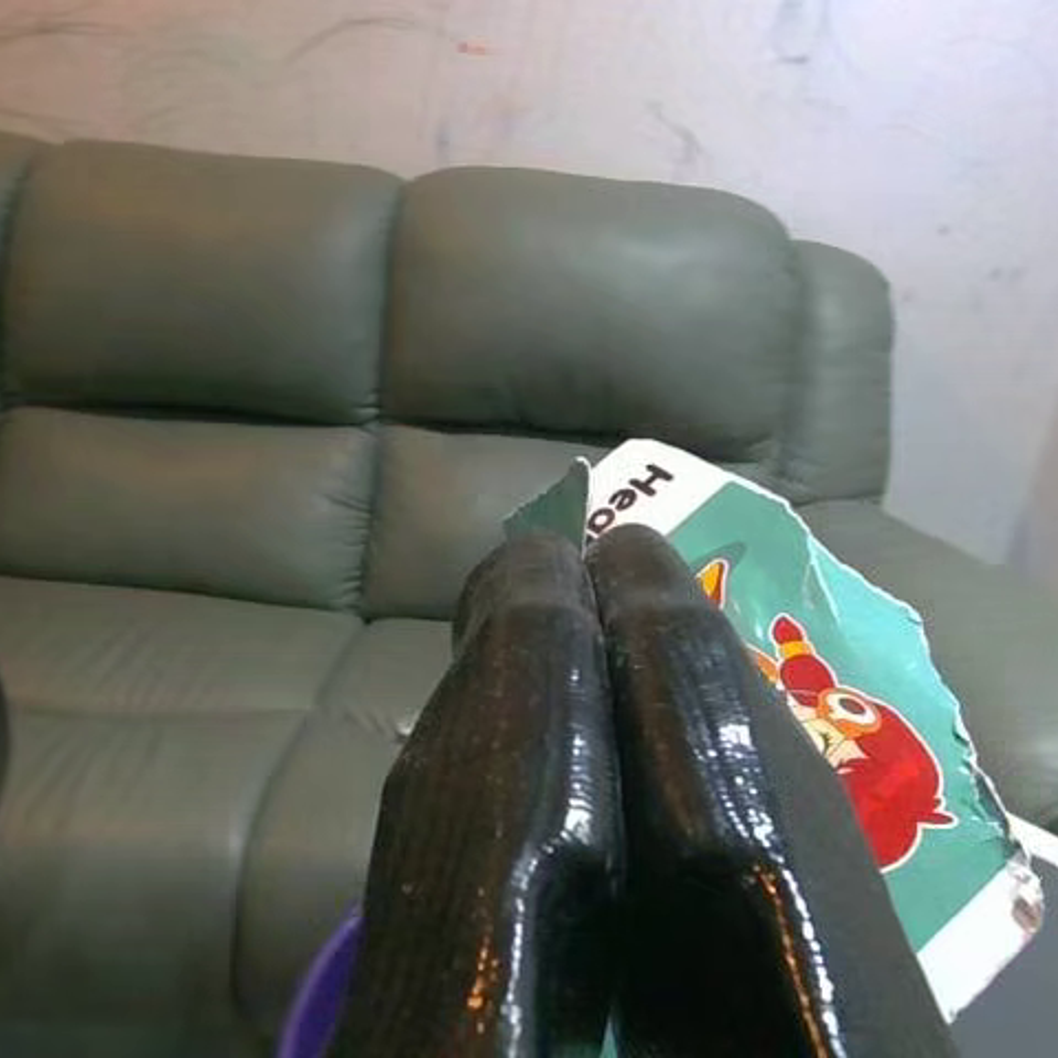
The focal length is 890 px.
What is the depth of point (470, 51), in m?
1.301
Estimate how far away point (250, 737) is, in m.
0.831
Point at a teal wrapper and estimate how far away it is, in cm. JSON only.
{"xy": [827, 697], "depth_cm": 12.4}
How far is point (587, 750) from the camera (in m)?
0.060
